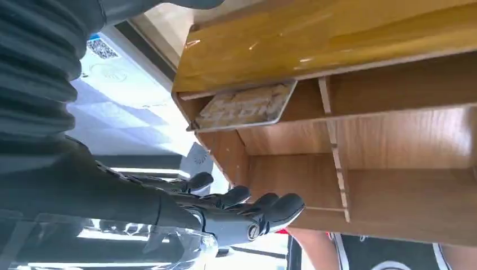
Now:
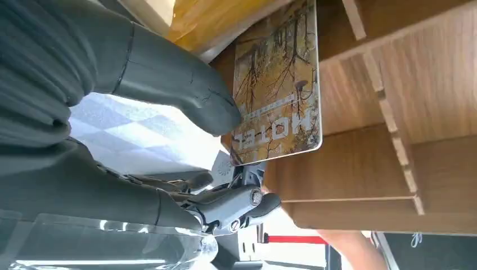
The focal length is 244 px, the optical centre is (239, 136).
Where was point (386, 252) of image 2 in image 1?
[338, 244]
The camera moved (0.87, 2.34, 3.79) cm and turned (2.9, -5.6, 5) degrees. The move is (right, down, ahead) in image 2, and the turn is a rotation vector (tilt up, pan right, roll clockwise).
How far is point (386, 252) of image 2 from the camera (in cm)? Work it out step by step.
Match in image 1: (338, 244)
Lens distortion: small
With the camera's turn undone = (338, 244) rotated by (-2.9, 5.6, -5) degrees = (380, 254)
Shift in x = 380 − 386 = -6 px, too small to triangulate
Estimated depth ≈ 73.9 cm
